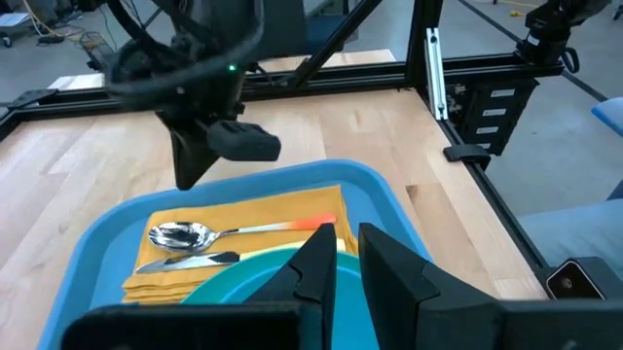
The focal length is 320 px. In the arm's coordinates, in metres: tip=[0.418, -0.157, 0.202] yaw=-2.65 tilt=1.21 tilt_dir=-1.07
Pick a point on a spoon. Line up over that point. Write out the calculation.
Spoon: pixel (209, 233)
Spot straight below the gripper: below the picture
Gap right in the picture ≈ -0.130 m
Gap up in the picture ≈ 0.156 m
Picture right, in the arm's axes = (cos(yaw), sin(yaw)) = (cos(-2.65), sin(-2.65)) = (-0.882, -0.472)
Picture up, in the arm's axes = (-sin(yaw), cos(yaw)) = (0.472, -0.882)
Move = gap right × picture right + gap up × picture up = -0.130 × (-0.882, -0.472) + 0.156 × (0.472, -0.882) = (0.188, -0.076) m
Target = tip + move = (0.418, -0.157) + (0.188, -0.076) = (0.606, -0.233) m
Distance to move = √(0.188² + (-0.076)²) = 0.203 m
Lined up to begin with (within 0.02 m)? 0.203 ≥ 0.02, so no
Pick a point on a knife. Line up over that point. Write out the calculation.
Knife: pixel (187, 262)
Spot straight below the gripper: below the picture
Gap right in the picture ≈ -0.147 m
Gap up in the picture ≈ 0.122 m
Picture right, in the arm's axes = (cos(yaw), sin(yaw)) = (cos(-2.65), sin(-2.65)) = (-0.882, -0.472)
Picture up, in the arm's axes = (-sin(yaw), cos(yaw)) = (0.472, -0.882)
Move = gap right × picture right + gap up × picture up = -0.147 × (-0.882, -0.472) + 0.122 × (0.472, -0.882) = (0.187, -0.038) m
Target = tip + move = (0.418, -0.157) + (0.187, -0.038) = (0.605, -0.195) m
Distance to move = √(0.187² + (-0.038)²) = 0.191 m
Lined up to begin with (within 0.02 m)? 0.191 ≥ 0.02, so no
